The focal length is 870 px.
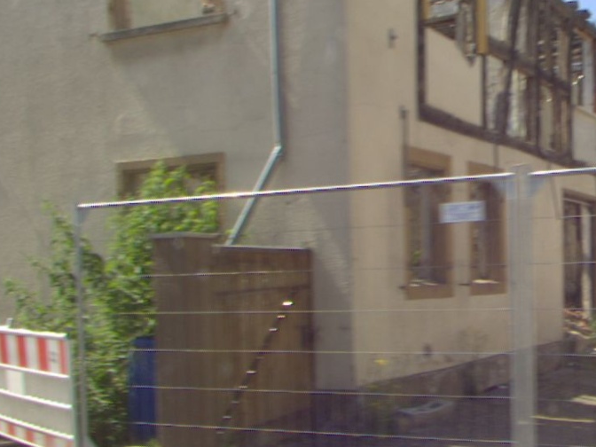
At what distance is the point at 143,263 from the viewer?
820 centimetres

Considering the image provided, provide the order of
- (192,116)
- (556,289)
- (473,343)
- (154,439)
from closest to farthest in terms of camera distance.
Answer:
(154,439)
(192,116)
(473,343)
(556,289)

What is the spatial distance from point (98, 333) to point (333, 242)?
7.32ft

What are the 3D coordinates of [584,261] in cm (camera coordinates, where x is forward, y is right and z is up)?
(1390, 472, -56)

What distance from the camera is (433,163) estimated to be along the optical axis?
9.09 meters

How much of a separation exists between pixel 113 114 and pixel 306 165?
7.76ft

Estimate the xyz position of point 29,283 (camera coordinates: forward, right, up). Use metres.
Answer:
(10.07, -2.75, -0.64)

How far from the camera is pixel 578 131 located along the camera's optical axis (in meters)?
13.1

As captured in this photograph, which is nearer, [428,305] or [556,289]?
[428,305]

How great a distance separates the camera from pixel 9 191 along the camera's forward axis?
33.8 ft

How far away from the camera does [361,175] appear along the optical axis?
7.91 m

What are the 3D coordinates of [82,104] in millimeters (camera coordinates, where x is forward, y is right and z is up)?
(9692, -2098, 1130)

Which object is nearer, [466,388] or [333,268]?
[333,268]

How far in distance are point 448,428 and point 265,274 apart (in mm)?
2199

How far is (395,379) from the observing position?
8138mm

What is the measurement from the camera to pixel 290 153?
8171mm

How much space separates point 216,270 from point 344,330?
1.63 metres

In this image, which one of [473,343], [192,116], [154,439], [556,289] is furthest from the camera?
[556,289]

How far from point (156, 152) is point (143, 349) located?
208 centimetres

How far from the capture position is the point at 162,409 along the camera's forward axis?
645cm

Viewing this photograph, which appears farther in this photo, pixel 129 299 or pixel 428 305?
pixel 428 305

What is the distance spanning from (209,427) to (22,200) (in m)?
4.66

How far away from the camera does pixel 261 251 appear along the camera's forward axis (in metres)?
8.34
